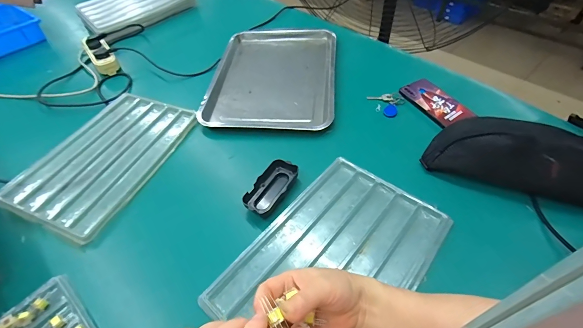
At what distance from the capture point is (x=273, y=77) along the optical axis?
735 mm

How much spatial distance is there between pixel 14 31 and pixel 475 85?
1.26 m

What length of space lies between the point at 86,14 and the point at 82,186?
24.30 inches

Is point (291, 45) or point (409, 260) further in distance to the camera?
point (291, 45)

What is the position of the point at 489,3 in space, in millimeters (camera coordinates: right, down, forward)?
(1422, -1151, 2158)

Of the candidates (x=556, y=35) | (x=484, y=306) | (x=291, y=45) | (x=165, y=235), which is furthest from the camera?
(x=556, y=35)

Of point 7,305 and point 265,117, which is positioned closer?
point 7,305

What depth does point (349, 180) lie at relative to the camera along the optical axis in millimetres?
518

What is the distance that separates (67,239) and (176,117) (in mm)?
301

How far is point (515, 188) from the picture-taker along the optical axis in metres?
0.48

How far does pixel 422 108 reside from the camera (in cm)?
61.5

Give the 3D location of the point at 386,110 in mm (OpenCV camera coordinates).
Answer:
(197, -111, 623)

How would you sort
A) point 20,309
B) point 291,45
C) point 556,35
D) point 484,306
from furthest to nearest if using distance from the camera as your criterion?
point 556,35, point 291,45, point 20,309, point 484,306

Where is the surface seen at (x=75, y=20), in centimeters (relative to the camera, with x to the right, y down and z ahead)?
(-74.3, -49.3, 103.5)

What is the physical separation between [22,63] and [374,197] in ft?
3.37

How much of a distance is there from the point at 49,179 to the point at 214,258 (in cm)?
33.5

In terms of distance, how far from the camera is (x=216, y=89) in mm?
701

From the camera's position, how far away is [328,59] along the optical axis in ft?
2.41

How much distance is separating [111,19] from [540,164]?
3.575 ft

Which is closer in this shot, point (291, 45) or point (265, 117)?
point (265, 117)

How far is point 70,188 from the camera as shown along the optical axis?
53.8cm

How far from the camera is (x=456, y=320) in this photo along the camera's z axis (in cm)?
29.1

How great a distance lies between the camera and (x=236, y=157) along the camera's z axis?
0.62m
